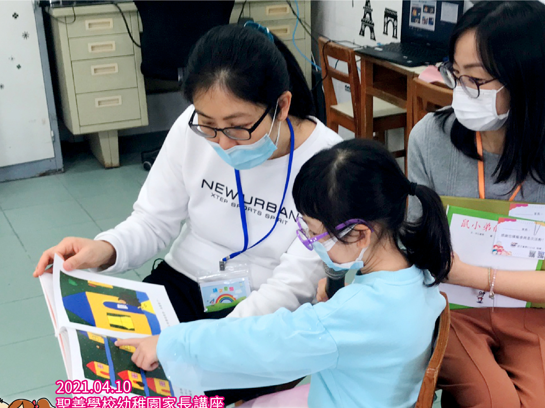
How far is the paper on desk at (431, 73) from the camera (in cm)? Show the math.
Endpoints: (417, 77), (443, 77)
Actual span: about 10.0 cm
Apparent span = 443 - 417 = 26 px
Focal length: about 760 px
Distance from the camera = focal length * actual span / apparent span = 760 * 10.0 / 26 = 292.3 cm
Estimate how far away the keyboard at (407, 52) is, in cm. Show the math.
Endpoints: (380, 56), (435, 55)
Actual span: about 25.2 cm
Apparent span = sqrt((435 - 380)^2 + (56 - 55)^2) = 55 px
Distance from the camera = focal length * actual span / apparent span = 760 * 25.2 / 55 = 348.2 cm
